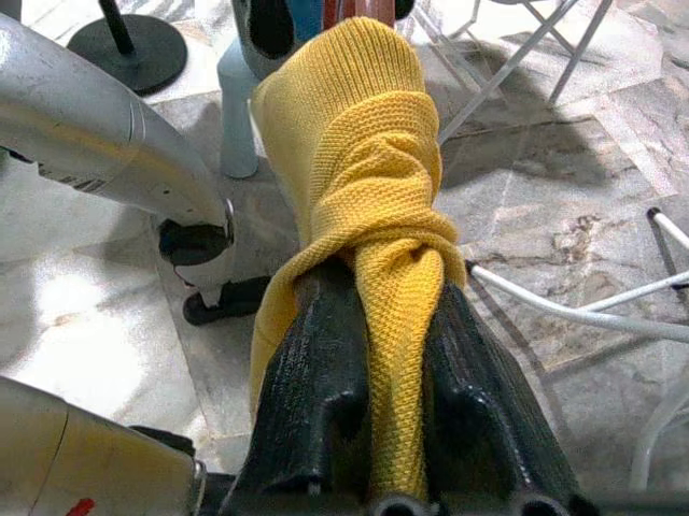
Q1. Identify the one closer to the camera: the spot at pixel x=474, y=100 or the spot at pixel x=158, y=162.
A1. Comparing how far the spot at pixel x=474, y=100 and the spot at pixel x=158, y=162 are from the camera, the nearer is the spot at pixel x=158, y=162.

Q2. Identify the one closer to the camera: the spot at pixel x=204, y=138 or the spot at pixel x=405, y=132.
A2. Comparing how far the spot at pixel x=204, y=138 and the spot at pixel x=405, y=132 are from the camera, the nearer is the spot at pixel x=405, y=132.

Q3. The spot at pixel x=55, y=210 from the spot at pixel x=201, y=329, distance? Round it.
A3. distance from the spot at pixel x=55, y=210 to the spot at pixel x=201, y=329 is roughly 0.42 m

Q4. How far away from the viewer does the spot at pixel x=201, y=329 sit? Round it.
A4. The range from the camera to the spot at pixel x=201, y=329 is 0.84 m.

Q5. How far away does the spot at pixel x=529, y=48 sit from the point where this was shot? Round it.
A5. The spot at pixel x=529, y=48 has a depth from the camera of 0.92 m.

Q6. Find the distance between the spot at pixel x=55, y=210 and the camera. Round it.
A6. From where the picture was taken, the spot at pixel x=55, y=210 is about 0.92 m away.

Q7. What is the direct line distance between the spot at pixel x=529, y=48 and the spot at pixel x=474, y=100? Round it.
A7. A straight line from the spot at pixel x=529, y=48 to the spot at pixel x=474, y=100 would be 0.15 m long.

